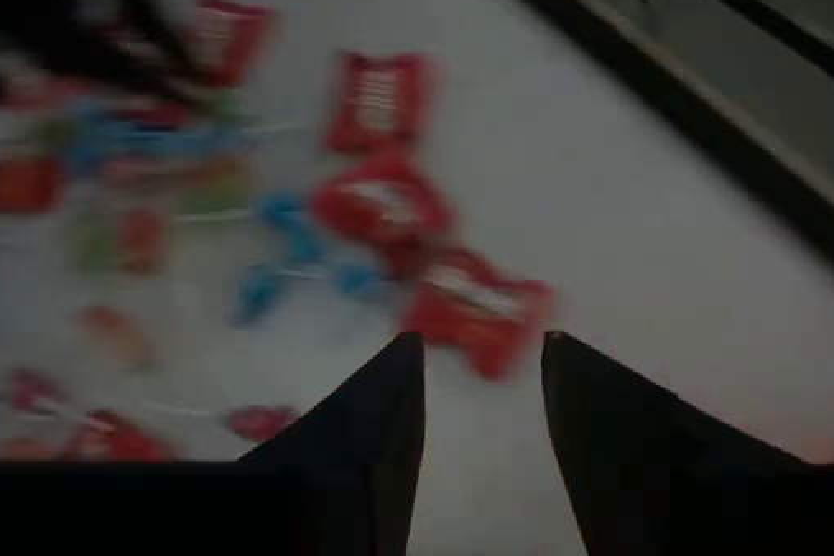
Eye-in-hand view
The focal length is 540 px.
Question: The red candy packet at pixel (379,203) — how far ahead of the fingertips along the approach axis (cm)? Number only.
Answer: 22.9

Question: The red candy packet at pixel (379,203): left or right of the hand?
Answer: left

